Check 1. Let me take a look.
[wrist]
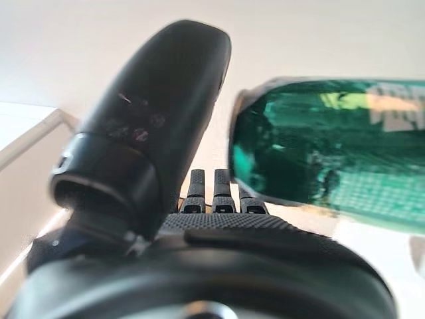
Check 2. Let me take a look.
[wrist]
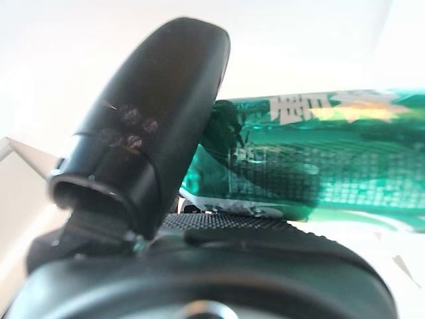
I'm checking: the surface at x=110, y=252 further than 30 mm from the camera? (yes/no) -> yes
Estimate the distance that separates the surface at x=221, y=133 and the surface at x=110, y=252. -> 55 mm
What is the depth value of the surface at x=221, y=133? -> 80 mm
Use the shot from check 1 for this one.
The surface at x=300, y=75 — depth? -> 280 mm
